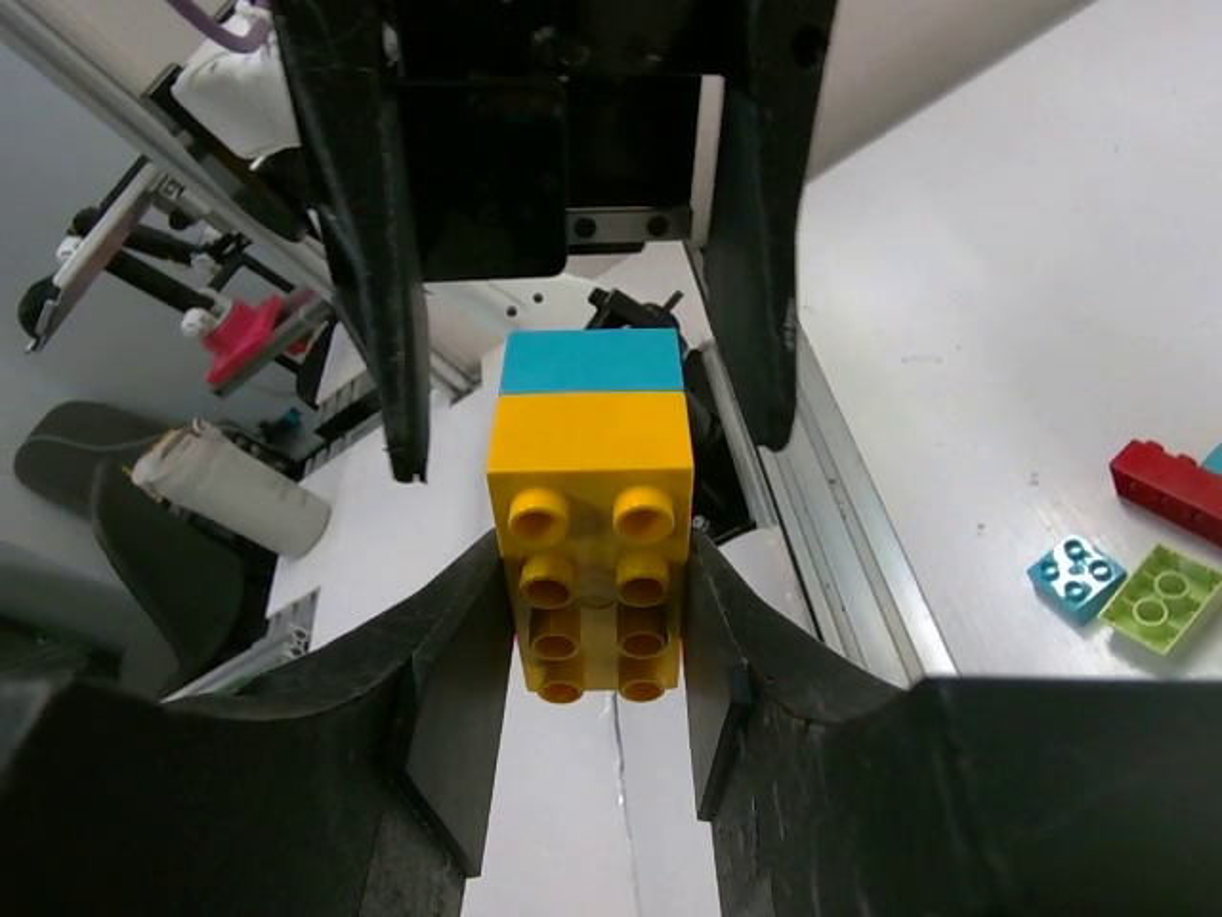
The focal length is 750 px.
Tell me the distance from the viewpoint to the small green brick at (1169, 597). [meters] Approx. 0.336 m.
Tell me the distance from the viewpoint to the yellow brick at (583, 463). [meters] Approx. 0.112 m.
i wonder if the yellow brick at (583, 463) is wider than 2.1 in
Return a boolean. False
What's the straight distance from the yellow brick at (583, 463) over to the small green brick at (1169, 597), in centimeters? Approx. 34.4 cm.
